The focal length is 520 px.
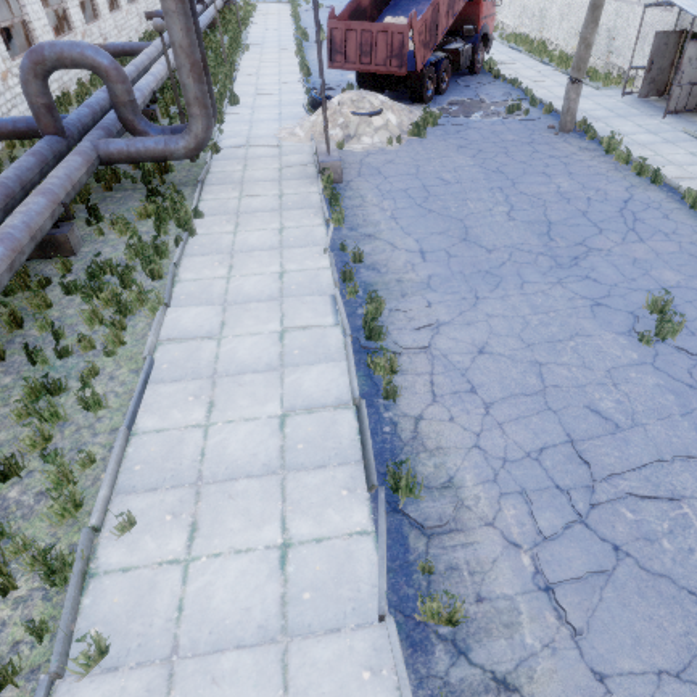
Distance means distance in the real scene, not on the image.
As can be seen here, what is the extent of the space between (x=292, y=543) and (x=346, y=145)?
13575 mm

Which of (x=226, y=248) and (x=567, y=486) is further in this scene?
(x=226, y=248)

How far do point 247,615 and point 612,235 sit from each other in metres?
10.2

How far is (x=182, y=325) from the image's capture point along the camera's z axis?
8.93 meters

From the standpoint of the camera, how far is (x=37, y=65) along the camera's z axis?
1285 centimetres

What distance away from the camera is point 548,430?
6.56m

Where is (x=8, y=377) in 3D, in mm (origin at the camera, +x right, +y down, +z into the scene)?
(-5042, 465, 8199)

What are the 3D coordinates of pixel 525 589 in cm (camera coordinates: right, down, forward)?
(179, 243, 491)

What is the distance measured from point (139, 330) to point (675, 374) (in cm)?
852

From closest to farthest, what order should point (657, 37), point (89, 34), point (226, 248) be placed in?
point (226, 248), point (657, 37), point (89, 34)

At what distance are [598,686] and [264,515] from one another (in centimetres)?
369

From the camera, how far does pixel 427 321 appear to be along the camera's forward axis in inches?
338

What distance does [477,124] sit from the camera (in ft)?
58.3

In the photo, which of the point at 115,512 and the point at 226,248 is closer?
the point at 115,512

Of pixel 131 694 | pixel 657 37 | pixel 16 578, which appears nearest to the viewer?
pixel 131 694

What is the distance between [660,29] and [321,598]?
78.9ft

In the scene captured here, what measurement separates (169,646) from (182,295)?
638 cm

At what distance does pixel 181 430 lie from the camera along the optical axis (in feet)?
23.1

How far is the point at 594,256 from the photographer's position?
10150 millimetres

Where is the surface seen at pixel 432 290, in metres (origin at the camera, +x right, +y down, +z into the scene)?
(1.58, -1.05, 9.47)

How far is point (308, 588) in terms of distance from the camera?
16.9 ft

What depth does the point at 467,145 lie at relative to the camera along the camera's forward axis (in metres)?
16.0

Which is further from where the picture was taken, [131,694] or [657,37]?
[657,37]
